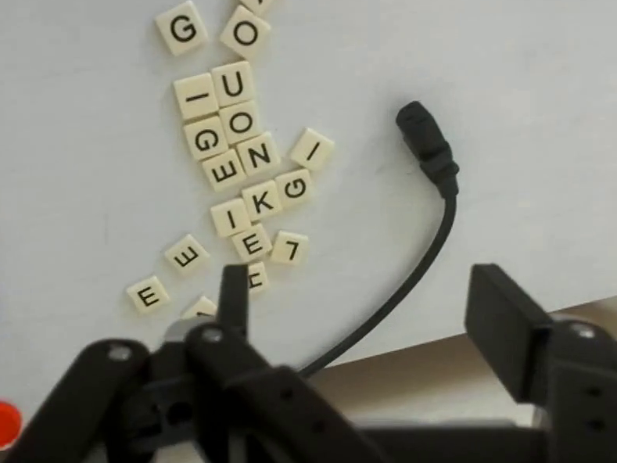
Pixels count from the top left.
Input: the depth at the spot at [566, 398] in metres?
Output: The distance from the camera to the spot at [566, 398] is 0.097 m.
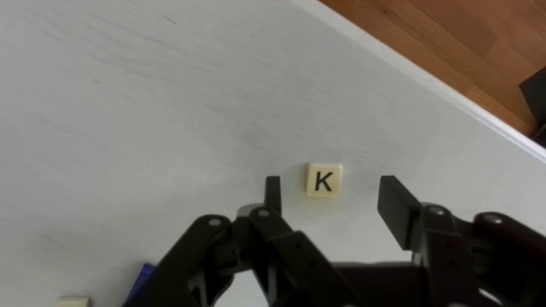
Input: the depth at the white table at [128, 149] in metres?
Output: The distance from the camera to the white table at [128, 149] is 0.165 m.
